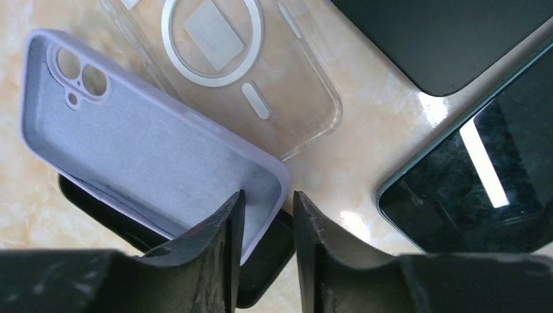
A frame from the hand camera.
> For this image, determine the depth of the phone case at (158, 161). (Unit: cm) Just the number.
15.0
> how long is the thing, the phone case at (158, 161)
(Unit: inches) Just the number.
5.8
